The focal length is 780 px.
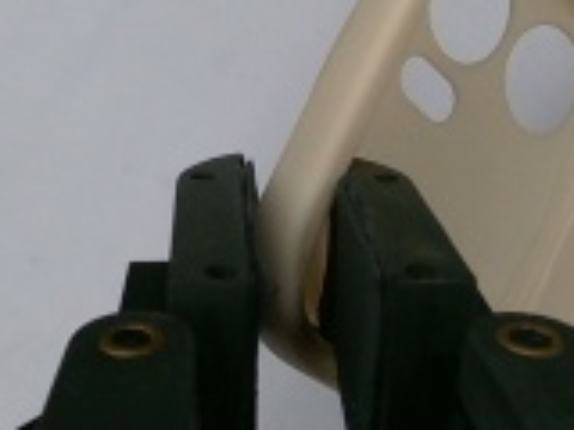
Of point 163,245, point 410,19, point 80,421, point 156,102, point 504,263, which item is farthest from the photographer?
point 156,102

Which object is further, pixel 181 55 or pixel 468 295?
pixel 181 55

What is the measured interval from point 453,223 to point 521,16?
3.5 cm

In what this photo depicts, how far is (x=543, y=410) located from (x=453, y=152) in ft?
0.20

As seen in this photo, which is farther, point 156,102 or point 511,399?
point 156,102

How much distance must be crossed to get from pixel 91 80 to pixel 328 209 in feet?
0.88

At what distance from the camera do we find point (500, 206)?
0.13m

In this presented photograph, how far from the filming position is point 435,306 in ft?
0.26

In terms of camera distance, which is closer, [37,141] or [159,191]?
[159,191]

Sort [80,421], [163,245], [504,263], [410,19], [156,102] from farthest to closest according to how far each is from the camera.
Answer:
1. [156,102]
2. [163,245]
3. [504,263]
4. [410,19]
5. [80,421]

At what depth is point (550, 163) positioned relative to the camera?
0.13m

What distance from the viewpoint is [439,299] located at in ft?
0.26

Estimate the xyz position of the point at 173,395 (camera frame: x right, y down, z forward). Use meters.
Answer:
(-0.010, 0.015, 0.066)

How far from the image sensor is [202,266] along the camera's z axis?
84 mm

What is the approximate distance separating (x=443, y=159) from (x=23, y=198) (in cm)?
25.3

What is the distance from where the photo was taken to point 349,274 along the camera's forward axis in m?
0.09

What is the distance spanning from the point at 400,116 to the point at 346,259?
3.0 cm

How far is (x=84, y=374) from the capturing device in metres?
0.07

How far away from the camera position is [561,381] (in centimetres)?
6.8

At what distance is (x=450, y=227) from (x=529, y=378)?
54mm

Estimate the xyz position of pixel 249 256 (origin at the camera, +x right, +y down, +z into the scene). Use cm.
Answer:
(-0.4, 0.5, 8.6)

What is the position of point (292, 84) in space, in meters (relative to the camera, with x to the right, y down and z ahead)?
(0.002, -0.054, 0.320)

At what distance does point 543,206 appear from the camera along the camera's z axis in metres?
0.13
